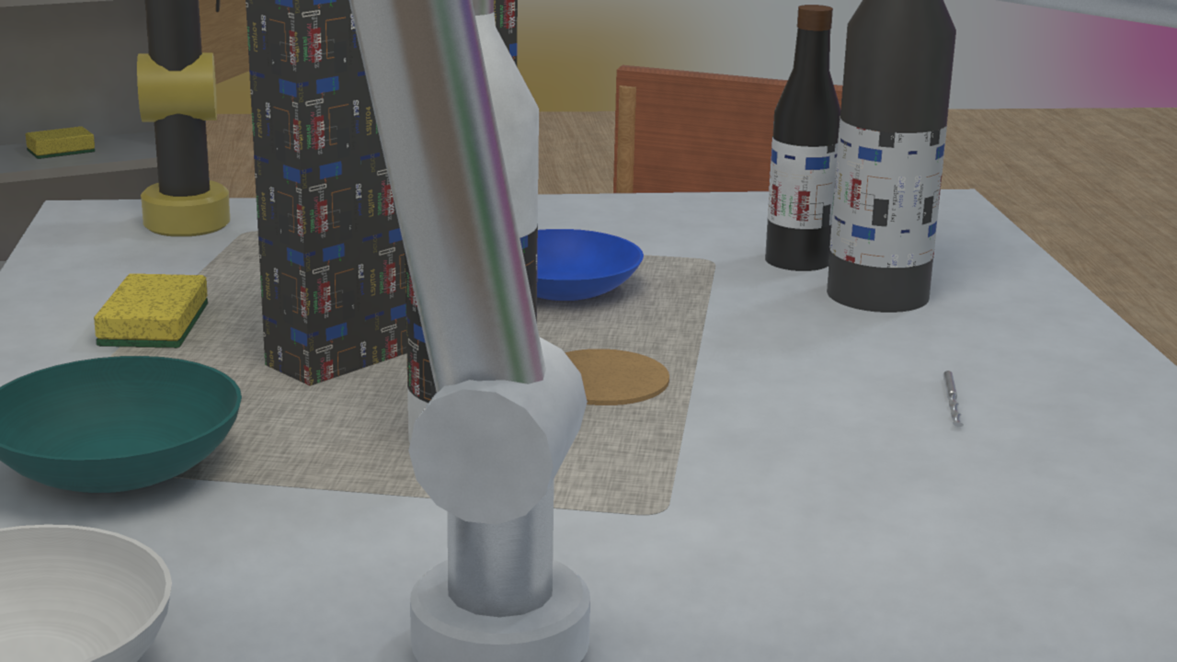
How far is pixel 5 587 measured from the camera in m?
0.927

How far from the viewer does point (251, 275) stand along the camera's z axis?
1.467 metres

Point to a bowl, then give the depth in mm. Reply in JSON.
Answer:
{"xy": [114, 421], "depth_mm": 1156}

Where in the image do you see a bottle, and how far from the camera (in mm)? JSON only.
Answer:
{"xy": [805, 152], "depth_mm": 1469}

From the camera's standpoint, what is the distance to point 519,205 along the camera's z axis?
1075mm

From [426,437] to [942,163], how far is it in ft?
2.296

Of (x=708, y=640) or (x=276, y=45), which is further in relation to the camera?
(x=276, y=45)

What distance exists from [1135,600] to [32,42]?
8.235ft

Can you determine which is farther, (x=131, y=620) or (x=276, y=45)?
(x=276, y=45)

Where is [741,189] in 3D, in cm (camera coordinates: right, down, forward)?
(24.5, -22.6, 268.8)

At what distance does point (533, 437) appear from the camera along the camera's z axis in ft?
2.698

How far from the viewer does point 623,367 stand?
1279mm

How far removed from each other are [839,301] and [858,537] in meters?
0.421

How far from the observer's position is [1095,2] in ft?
2.383

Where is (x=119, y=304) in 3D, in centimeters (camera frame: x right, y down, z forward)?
(-36.8, -2.1, 132.0)

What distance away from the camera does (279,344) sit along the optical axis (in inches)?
49.45

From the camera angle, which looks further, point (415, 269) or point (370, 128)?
point (370, 128)

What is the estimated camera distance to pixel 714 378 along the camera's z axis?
1.274m

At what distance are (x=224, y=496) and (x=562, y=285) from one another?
0.398 meters
